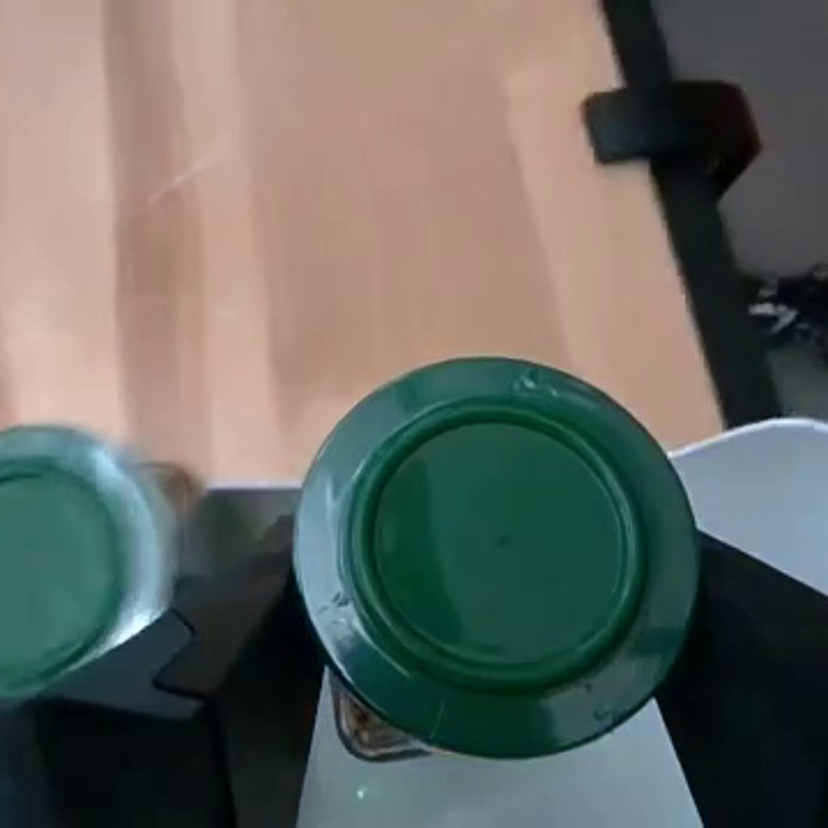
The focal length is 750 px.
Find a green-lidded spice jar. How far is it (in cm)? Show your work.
Position in the image: (495, 548)
Opposite edges: (293, 558), (700, 558)
Apparent size = 700 - 293 = 407 px
Physical size ≈ 4.3 cm
Depth = focal length * physical size / apparent size = 750 * 4.3 / 407 = 7.9 cm
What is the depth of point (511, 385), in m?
0.084
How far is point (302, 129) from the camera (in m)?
0.260
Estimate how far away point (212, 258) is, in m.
0.246
